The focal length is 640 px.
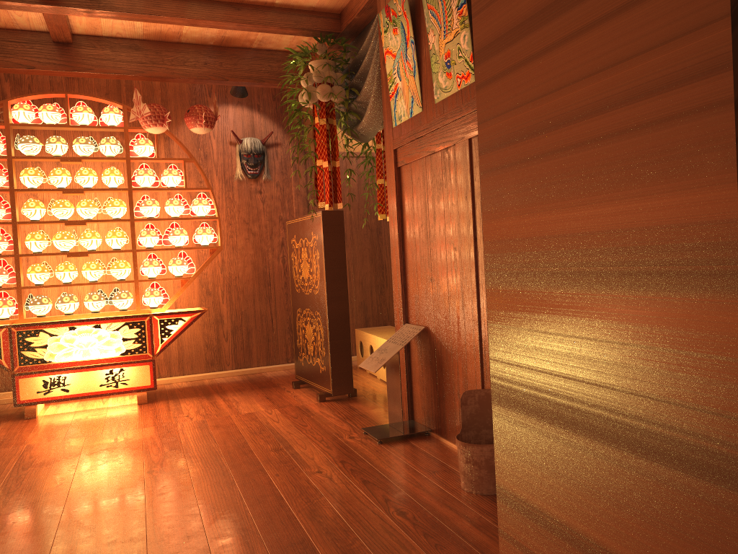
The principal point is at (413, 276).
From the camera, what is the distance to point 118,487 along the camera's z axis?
8.98ft

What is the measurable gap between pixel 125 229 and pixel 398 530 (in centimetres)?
396

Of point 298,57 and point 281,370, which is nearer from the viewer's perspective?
point 298,57

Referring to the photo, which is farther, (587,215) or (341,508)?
(341,508)

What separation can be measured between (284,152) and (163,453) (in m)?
3.15

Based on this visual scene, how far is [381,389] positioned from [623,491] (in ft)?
14.1

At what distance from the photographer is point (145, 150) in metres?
4.62

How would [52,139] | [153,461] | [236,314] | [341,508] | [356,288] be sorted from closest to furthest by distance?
[341,508]
[153,461]
[52,139]
[236,314]
[356,288]

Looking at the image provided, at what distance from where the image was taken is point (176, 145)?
5296 mm

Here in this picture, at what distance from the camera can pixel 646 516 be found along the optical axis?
0.28 meters

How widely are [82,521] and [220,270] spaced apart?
3235 millimetres

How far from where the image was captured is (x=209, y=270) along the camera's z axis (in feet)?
17.7

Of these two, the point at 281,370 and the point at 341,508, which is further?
the point at 281,370

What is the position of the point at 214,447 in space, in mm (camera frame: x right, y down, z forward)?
(-1021, 874, 3265)

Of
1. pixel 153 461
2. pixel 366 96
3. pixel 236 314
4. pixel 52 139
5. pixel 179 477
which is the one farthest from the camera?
pixel 236 314

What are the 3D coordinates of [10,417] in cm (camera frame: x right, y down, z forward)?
(-269, 94, 425)

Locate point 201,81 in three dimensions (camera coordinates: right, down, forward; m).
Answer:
(-1.55, -1.42, 4.66)

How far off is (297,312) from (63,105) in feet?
8.12

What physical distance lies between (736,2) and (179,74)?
465 cm

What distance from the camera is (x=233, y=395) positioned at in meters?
4.57

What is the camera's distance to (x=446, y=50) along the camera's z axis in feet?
9.15

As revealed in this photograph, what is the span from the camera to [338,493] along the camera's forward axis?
253cm

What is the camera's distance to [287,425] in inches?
143
